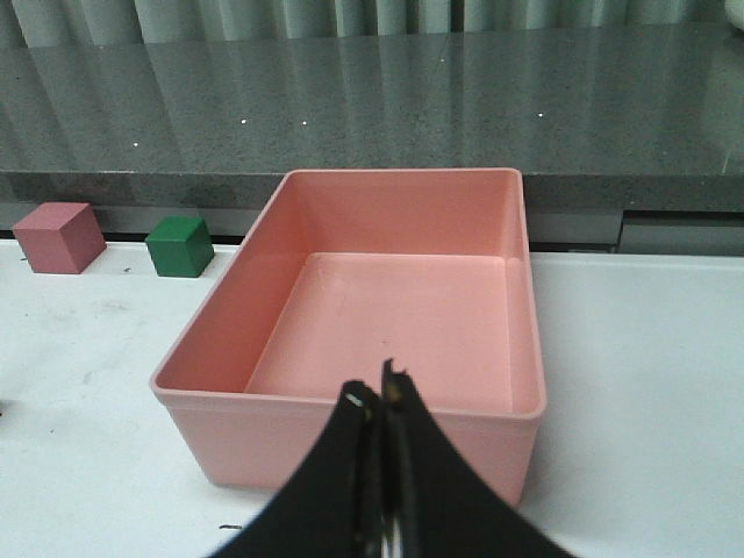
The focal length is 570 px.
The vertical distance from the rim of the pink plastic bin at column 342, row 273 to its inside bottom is 99 millimetres.
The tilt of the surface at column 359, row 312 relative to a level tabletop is 1 deg.
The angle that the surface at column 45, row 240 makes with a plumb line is 0 deg.
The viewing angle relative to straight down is 55 deg.
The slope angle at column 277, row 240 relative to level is 87 deg.
